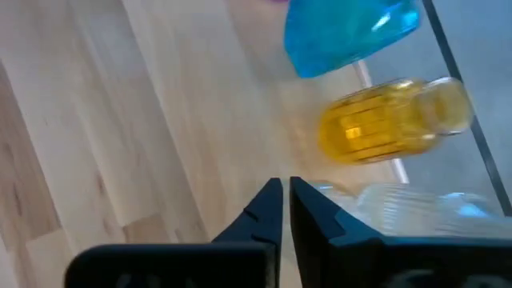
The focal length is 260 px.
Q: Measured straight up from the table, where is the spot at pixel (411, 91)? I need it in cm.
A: 9.4 centimeters
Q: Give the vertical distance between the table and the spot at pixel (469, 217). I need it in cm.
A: 9.5 centimeters
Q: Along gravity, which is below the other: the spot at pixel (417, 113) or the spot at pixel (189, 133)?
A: the spot at pixel (189, 133)
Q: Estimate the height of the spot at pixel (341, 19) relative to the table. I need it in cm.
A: 9.3 centimeters
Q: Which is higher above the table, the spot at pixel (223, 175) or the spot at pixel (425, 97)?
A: the spot at pixel (425, 97)
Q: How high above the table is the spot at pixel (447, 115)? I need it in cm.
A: 10.9 centimeters
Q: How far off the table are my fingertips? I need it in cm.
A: 12.6 centimeters
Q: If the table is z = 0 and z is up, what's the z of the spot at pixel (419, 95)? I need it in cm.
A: 10.0 centimeters
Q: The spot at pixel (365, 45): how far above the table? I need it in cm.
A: 8.3 centimeters
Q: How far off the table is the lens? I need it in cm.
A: 23.1 centimeters
